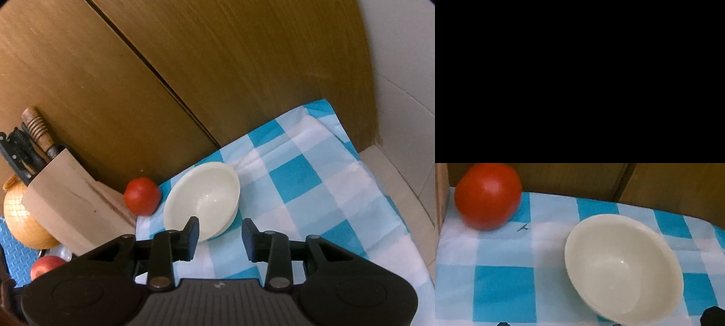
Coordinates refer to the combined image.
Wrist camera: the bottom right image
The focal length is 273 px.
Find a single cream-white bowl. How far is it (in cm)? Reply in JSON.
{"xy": [624, 271], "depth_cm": 27.1}
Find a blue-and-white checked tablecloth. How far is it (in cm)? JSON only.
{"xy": [504, 290], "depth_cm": 23.9}
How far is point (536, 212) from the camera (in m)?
0.297
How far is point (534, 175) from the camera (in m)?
0.299
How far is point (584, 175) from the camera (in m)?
0.309
